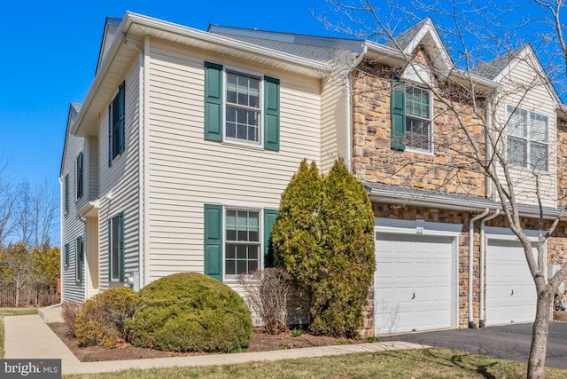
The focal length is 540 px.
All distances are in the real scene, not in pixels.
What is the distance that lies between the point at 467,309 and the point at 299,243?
187 inches

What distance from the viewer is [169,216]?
34.2ft

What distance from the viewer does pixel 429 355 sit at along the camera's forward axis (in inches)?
345

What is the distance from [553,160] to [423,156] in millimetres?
5003

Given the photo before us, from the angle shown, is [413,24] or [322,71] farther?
[322,71]

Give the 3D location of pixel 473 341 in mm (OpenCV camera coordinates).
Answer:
(3658, 2916, 10461)

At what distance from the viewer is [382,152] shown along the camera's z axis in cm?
1195

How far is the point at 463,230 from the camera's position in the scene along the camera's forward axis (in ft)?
41.6

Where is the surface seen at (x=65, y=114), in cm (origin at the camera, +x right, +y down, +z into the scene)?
(-917, -316, 2283)

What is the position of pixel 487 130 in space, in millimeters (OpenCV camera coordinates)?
(2794, -800, 7434)

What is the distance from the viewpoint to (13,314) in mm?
16891

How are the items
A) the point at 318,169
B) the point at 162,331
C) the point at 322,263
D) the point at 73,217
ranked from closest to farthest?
the point at 162,331, the point at 322,263, the point at 318,169, the point at 73,217

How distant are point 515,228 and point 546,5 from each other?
309cm

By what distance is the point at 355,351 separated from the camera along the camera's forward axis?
9.14 meters

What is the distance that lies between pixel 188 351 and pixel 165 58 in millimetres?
5581

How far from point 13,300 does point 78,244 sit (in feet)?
21.8

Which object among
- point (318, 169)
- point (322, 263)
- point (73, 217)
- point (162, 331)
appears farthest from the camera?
point (73, 217)

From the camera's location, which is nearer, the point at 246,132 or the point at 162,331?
the point at 162,331

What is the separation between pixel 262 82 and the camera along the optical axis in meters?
11.7

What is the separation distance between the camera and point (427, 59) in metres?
12.7

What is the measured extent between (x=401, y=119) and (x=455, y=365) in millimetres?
6005

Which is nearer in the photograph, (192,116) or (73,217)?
(192,116)

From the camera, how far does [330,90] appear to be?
12469mm
